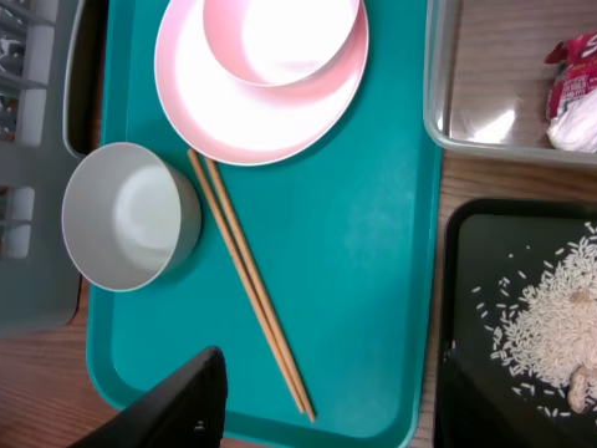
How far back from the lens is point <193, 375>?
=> 7.9 cm
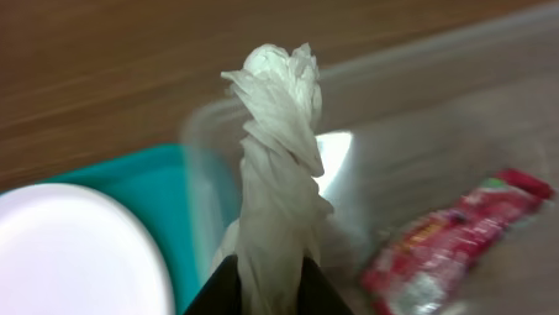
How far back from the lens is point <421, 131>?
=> 29.0 cm
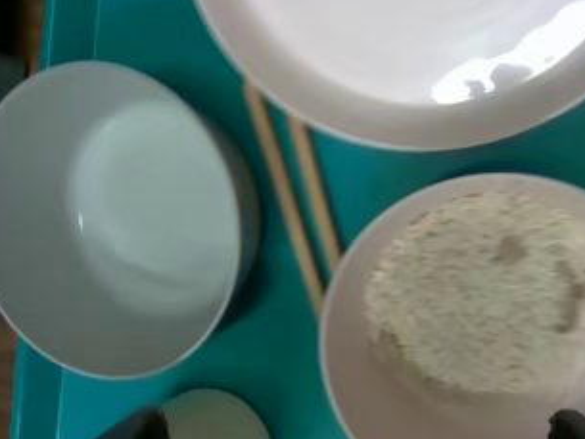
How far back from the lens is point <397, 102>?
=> 23.5 cm
